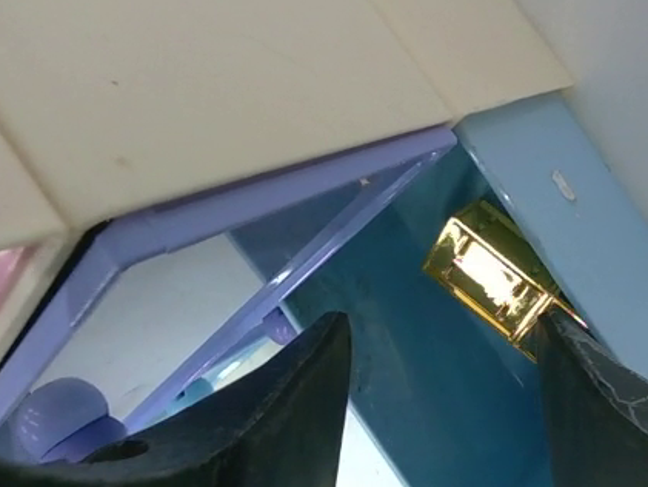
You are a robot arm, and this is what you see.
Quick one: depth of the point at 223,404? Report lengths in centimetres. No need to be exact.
Estimated at 9cm.
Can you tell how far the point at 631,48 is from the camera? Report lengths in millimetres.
Its depth is about 172mm.
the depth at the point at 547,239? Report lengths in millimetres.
141mm or so.
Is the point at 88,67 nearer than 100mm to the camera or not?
Yes
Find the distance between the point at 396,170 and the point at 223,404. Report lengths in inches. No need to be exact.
Best guess: 2in.
